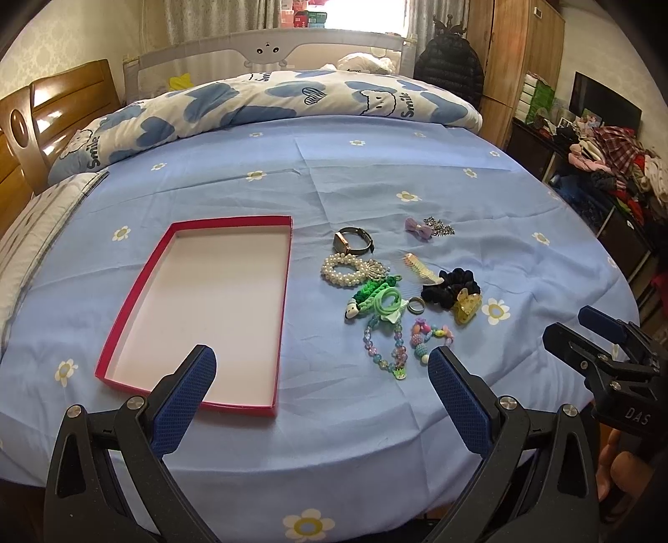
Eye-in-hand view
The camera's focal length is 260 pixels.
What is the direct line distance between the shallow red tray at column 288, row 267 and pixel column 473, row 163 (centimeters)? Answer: It comes to 70.8 cm.
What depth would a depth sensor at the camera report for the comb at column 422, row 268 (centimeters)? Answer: Looks like 34.2 cm.
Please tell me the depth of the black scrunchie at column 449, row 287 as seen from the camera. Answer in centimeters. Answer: Approximately 30.1 cm.
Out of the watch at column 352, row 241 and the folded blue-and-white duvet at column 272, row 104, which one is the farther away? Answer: The folded blue-and-white duvet is the farther one.
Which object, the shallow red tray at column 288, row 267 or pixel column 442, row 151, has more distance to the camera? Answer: Pixel column 442, row 151 sits farther back.
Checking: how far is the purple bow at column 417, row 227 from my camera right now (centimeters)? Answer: 40.6 cm from the camera.
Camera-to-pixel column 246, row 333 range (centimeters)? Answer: Somewhere near 27.0 cm.
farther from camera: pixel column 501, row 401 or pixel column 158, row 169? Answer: Pixel column 158, row 169, it's more distant.
